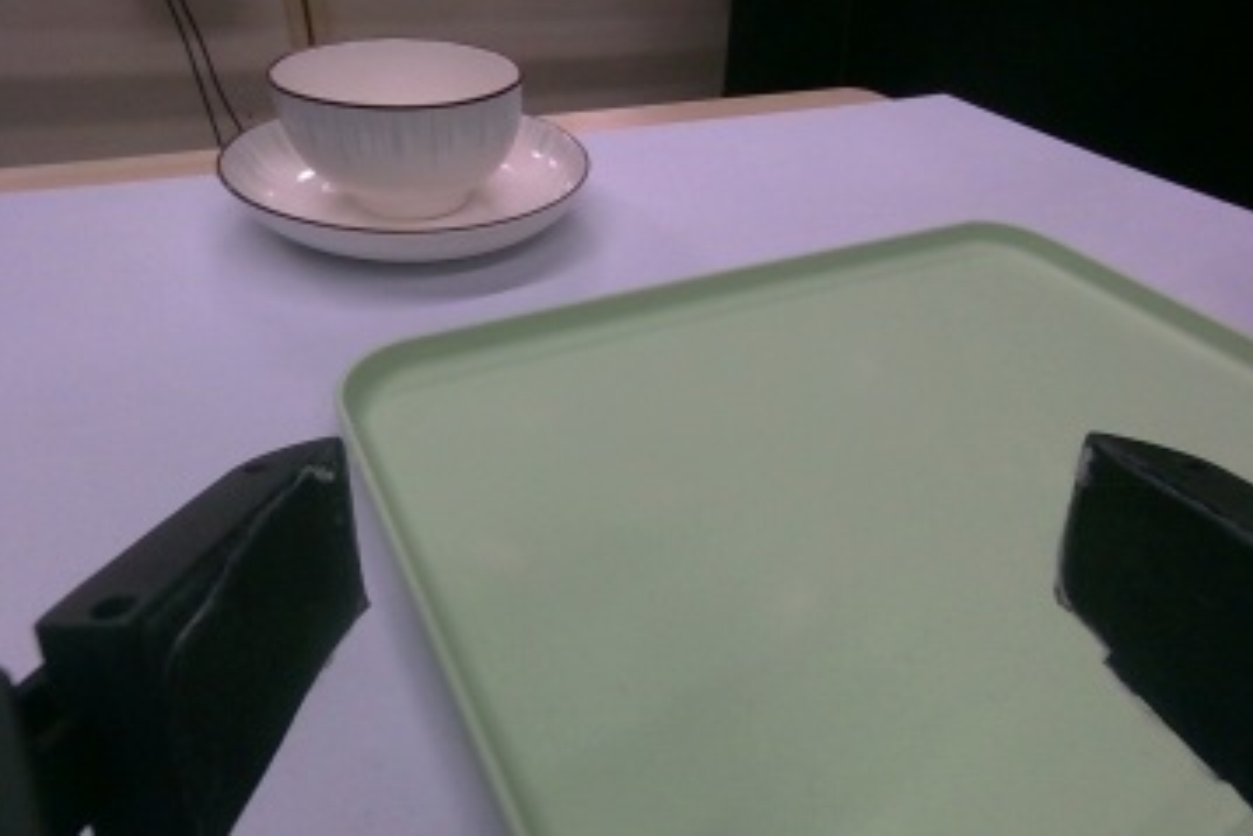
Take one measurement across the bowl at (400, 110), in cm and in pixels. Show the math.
True size ≈ 10.3 cm
Edge pixels: (285, 129), (516, 129)
Size in pixels = 516 − 285 = 231 px
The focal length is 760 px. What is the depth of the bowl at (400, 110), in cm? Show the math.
Depth = focal length × true size / size in pixels = 760 × 10.3 / 231 = 33.9 cm
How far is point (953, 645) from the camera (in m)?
0.217
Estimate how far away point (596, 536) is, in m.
0.236
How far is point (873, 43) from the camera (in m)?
1.248
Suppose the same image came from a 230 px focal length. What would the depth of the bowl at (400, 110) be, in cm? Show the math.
Depth = focal length × true size / size in pixels = 230 × 10.3 / 231 = 10.3 cm
